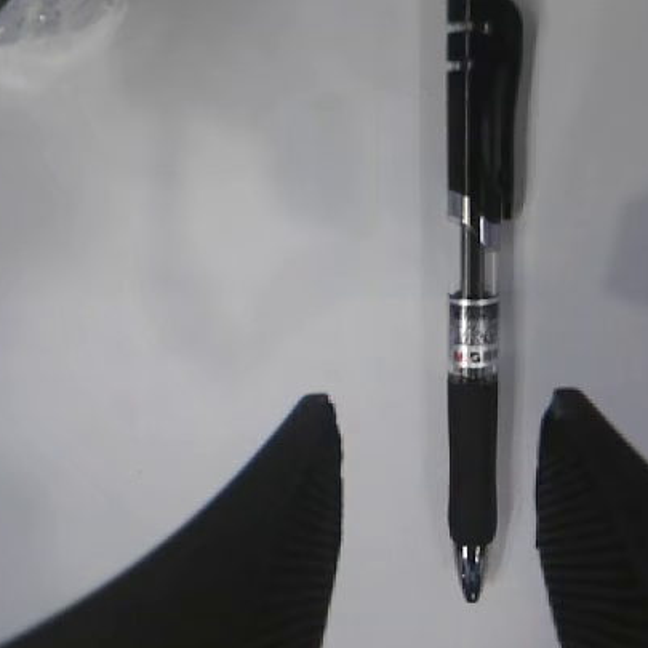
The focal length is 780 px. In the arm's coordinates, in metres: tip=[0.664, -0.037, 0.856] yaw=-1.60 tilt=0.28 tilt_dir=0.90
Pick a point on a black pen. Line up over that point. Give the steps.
Black pen: pixel (474, 298)
Spot straight below the gripper: (484, 301)
Error right in the image ~ -0.002 m
Error up in the image ~ 0.000 m
Image right, in the arm's axes = (cos(yaw), sin(yaw)) = (cos(-1.60), sin(-1.60)) = (-0.029, -1.000)
Image up, in the arm's axes = (-sin(yaw), cos(yaw)) = (1.000, -0.029)
Move = error right * image right + error up * image up = -0.002 * (-0.029, -1.000) + 0.000 * (1.000, -0.029) = (0.000, 0.002) m
Goal = tip + move = (0.664, -0.037) + (0.000, 0.002) = (0.664, -0.035) m
Length of the move = sqrt(0.000**2 + 0.002**2) = 0.002 m
Lined up already (within 0.02 m)? 0.002 < 0.02, so yes
